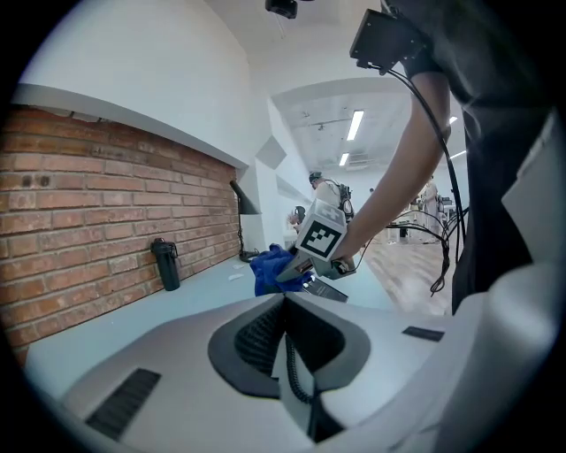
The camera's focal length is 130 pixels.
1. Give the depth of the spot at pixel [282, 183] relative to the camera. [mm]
1991mm
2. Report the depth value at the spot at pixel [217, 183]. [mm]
817mm
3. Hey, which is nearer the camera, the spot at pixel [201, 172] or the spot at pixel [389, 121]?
The spot at pixel [201, 172]
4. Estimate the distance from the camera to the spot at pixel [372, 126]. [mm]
2915mm
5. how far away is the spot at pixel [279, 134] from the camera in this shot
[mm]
1069mm
